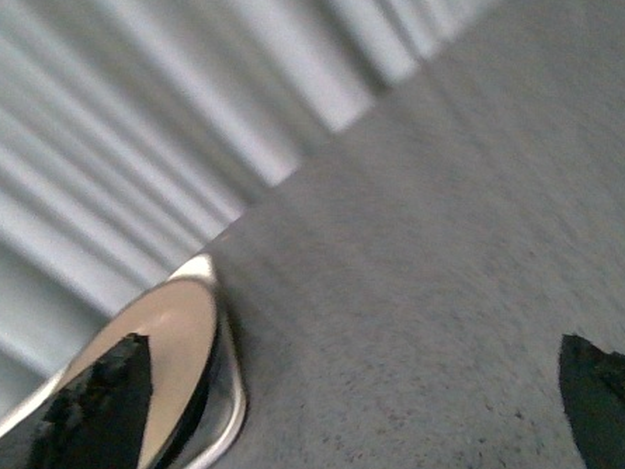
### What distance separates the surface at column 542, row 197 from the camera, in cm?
approx. 34.7 centimeters

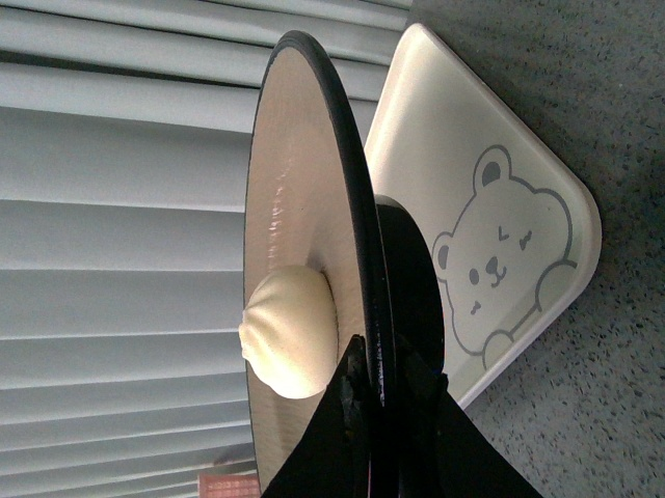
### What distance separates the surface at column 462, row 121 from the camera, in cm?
approx. 25.3 centimeters

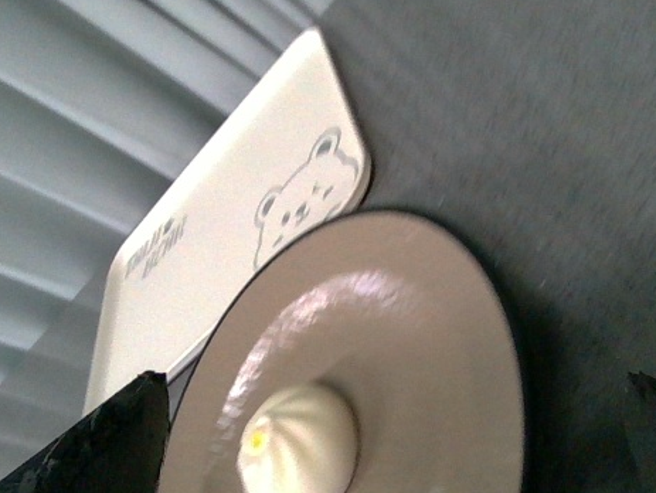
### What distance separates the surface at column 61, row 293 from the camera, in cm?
approx. 79.3 centimeters

